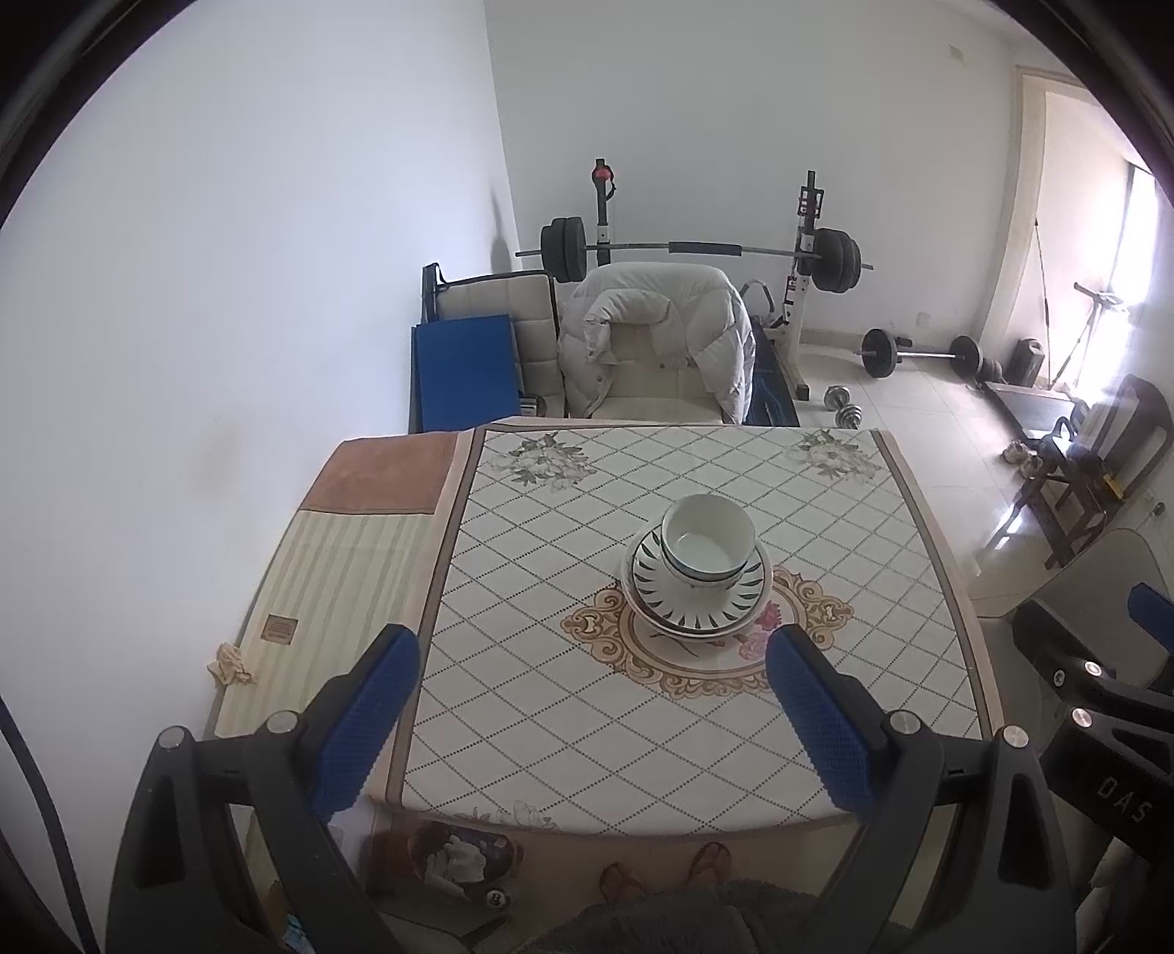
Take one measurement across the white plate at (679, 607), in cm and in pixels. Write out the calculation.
Real size ≈ 19.6 cm
Opposite edges: (621, 571), (768, 599)
Apparent size = sqrt((768 - 621)^2 + (599 - 571)^2) = 150 px
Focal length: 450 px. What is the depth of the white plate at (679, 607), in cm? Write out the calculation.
Distance from the camera = focal length * real size / apparent size = 450 * 19.6 / 150 = 58.8 cm
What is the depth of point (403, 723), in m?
0.49
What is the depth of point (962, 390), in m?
2.04
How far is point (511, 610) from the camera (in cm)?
60.1
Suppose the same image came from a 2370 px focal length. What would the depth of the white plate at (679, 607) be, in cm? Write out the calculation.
Distance from the camera = focal length * real size / apparent size = 2370 * 19.6 / 150 = 309.7 cm
